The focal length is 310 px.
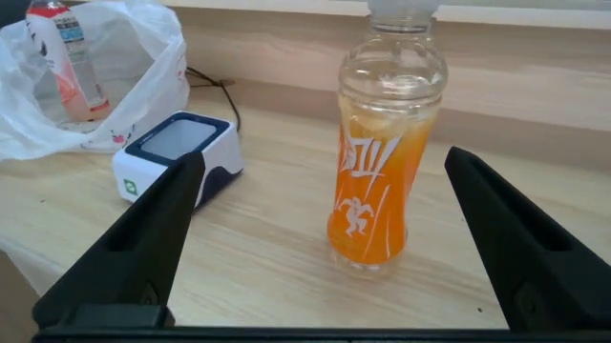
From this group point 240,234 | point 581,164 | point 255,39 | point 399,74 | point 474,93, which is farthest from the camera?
point 255,39

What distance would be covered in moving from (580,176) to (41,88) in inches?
31.41

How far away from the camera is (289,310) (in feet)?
0.842

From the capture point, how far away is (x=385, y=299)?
260mm

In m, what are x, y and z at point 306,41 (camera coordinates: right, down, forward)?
(0.008, -0.256, 0.601)

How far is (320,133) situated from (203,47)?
398mm

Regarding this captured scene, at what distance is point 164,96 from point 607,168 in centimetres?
60.4

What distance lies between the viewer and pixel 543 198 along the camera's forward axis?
0.350 metres

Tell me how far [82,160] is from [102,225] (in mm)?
160

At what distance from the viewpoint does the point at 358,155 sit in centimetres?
20.4

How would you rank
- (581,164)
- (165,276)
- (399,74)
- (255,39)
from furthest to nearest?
(255,39)
(581,164)
(399,74)
(165,276)

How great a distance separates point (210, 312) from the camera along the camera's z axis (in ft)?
0.843

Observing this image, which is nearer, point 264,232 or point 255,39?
point 264,232

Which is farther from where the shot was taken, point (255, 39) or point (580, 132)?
point (255, 39)

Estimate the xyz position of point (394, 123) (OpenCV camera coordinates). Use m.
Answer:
(0.054, -0.029, 0.182)

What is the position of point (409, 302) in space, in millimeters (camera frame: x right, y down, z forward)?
(88, 106, 258)

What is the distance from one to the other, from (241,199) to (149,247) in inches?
11.44

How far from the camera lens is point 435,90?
179 millimetres

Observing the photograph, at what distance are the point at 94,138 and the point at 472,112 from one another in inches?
22.85

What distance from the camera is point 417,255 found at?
29.4 centimetres

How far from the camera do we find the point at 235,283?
0.911ft

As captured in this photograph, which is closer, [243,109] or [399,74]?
[399,74]

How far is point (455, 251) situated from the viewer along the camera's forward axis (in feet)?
0.972
